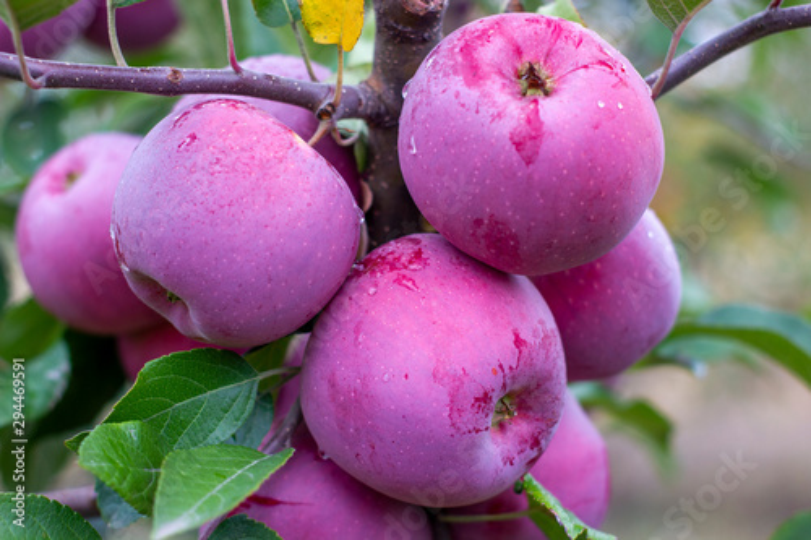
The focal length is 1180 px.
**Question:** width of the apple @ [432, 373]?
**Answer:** 7.8 cm

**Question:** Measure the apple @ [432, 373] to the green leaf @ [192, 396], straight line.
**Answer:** 7.5 cm

